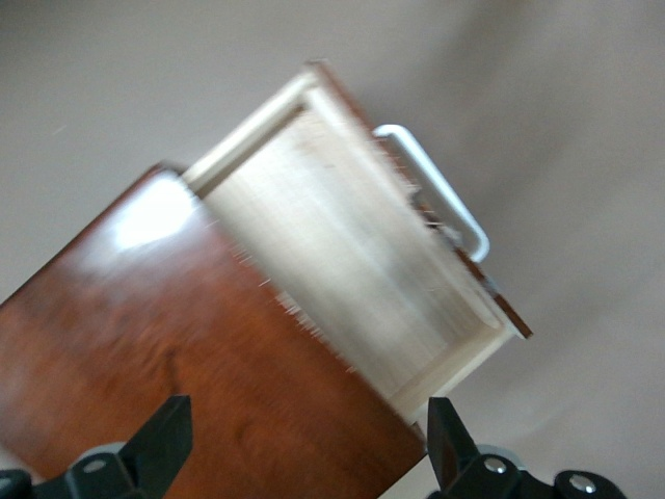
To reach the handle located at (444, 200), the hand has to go right.
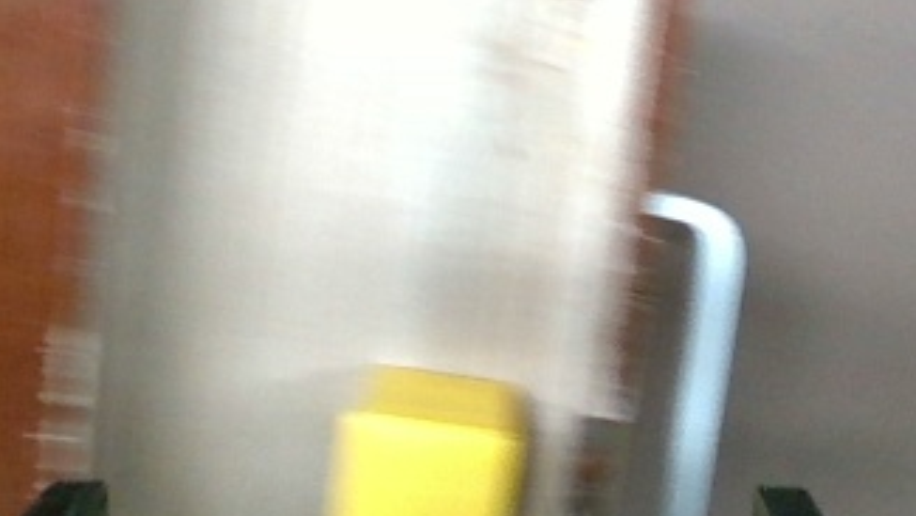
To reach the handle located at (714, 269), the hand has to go right.
